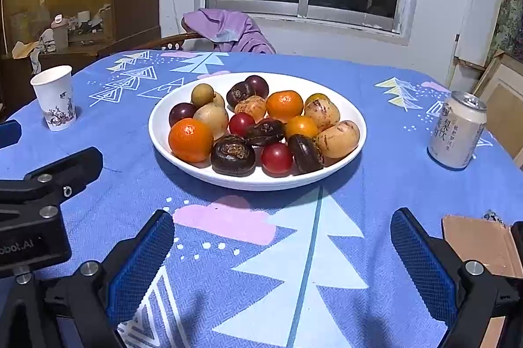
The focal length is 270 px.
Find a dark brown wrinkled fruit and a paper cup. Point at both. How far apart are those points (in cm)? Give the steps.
Dark brown wrinkled fruit: at (231, 155), depth ≈ 25.2 cm
Paper cup: at (53, 86), depth ≈ 27.1 cm
Offset in the image plane ≈ 28.6 cm
Depth offset = 27.1 - 25.2 = 1.9 cm
Distance = √(offset in the image plane² + depth offset²) = √(28.6² + 1.9²) = 28.7 cm
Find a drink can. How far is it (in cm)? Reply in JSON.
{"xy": [461, 122], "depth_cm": 27.4}
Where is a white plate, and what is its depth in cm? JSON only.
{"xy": [258, 181], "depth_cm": 21.4}
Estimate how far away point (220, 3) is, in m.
1.427
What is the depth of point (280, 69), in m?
0.541
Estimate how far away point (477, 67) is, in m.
1.198
